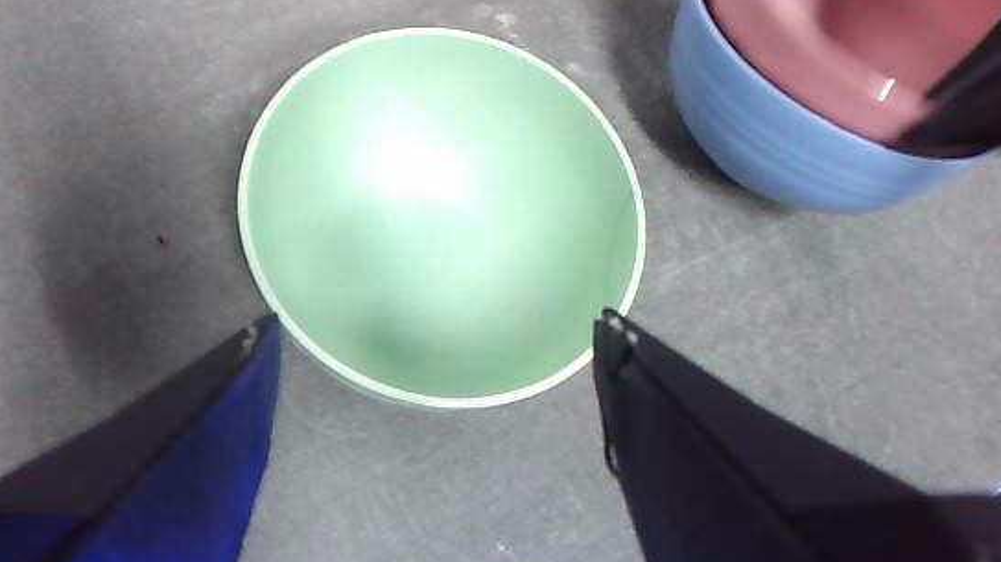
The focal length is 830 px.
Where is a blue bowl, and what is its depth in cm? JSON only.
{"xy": [771, 142], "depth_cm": 33.0}
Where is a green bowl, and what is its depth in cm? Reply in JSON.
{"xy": [439, 205], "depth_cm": 37.8}
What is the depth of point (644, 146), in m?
0.43
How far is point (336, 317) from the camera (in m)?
0.33
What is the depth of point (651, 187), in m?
0.41
